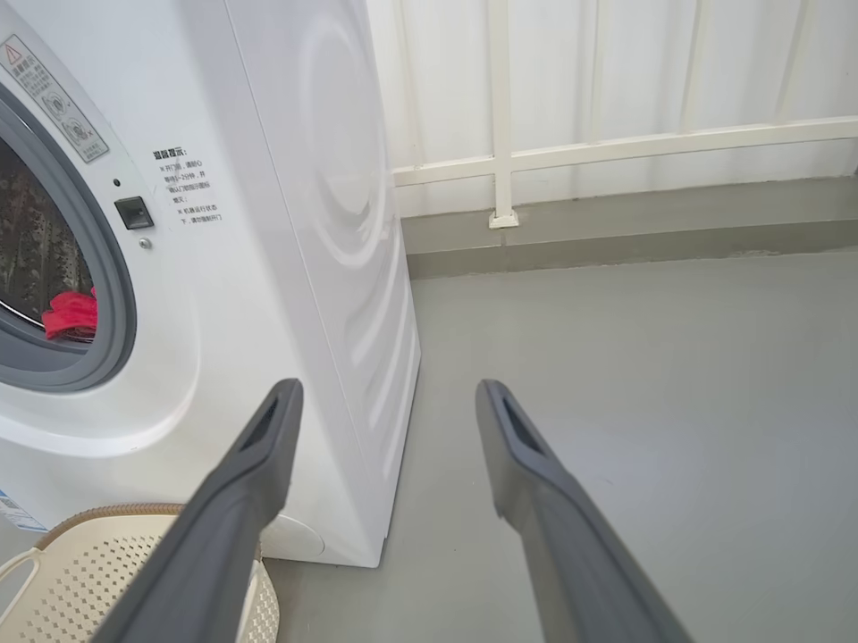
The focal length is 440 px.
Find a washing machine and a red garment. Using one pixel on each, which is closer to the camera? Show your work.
Washing machine: at (119, 153), depth ≈ 28.3 cm
Red garment: at (71, 320), depth ≈ 49.2 cm
Comparison: 28.3 < 49.2
Closer: washing machine
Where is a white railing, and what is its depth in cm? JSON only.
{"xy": [532, 159], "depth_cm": 108.9}
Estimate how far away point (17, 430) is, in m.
0.508
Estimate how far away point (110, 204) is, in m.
0.311
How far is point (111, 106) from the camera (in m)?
0.247
